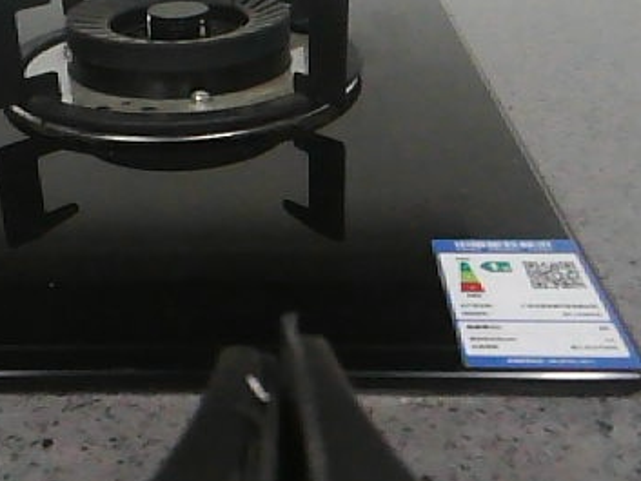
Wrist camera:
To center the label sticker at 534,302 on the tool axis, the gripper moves 0.077 m right and 0.059 m down.
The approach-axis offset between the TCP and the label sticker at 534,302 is 0.136 m.
